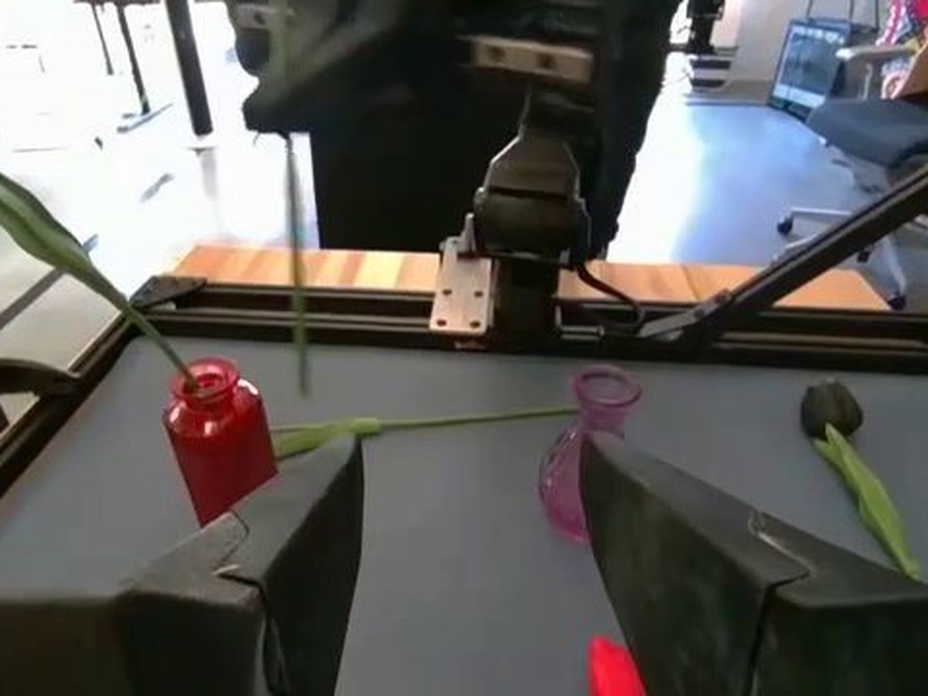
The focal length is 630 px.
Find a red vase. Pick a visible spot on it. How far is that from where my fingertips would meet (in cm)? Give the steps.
Where the fingertips would meet: at (472, 463), depth: about 11.0 cm
Red vase: at (217, 414), depth: about 31.9 cm
Forward = object depth - fingertip depth = 31.9 - 11.0 = 20.9 cm
Right of the fingertips: about -11.0 cm
Down from the fingertips: about 1.2 cm
Total distance = sqrt(forward^2 + right^2 + down^2) = sqrt(20.9^2 + (-11.0)^2 + 1.2^2) = 23.6 cm
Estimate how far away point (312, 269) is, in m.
0.684
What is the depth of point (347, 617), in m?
0.092
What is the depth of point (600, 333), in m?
0.541
